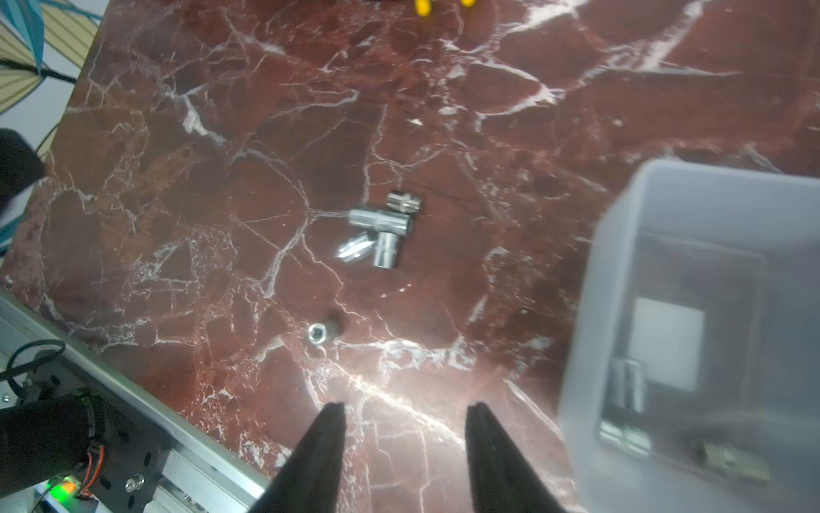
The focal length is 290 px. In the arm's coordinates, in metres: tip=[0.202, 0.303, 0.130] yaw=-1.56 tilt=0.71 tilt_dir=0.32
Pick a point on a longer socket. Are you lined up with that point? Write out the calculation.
Longer socket: at (377, 219)
Going straight down, the gripper lands at: (446, 363)
Gap right in the picture: about -0.048 m
Gap up in the picture: about 0.099 m
Picture right, in the arm's axes = (cos(yaw), sin(yaw)) = (cos(-1.56), sin(-1.56)) = (0.011, -1.000)
Picture up, in the arm's axes = (-sin(yaw), cos(yaw)) = (1.000, 0.011)
Move = gap right * picture right + gap up * picture up = -0.048 * (0.011, -1.000) + 0.099 * (1.000, 0.011) = (0.098, 0.049) m
New position = tip + move = (0.202, 0.303) + (0.098, 0.049) = (0.300, 0.352) m
Length of the move = sqrt(0.098^2 + 0.049^2) = 0.110 m
Lined up (within 0.02 m)? 0.110 >= 0.02, so no
